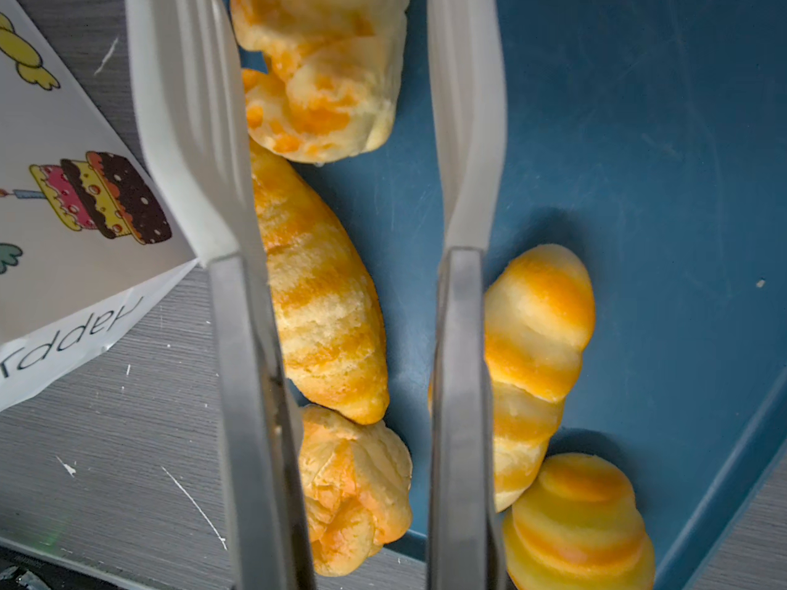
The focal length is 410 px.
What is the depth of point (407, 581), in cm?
28.3
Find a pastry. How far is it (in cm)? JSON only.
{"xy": [353, 460], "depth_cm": 19.8}
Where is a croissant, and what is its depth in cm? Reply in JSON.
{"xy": [538, 304], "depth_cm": 16.2}
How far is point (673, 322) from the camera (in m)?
0.178
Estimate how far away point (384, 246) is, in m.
0.198
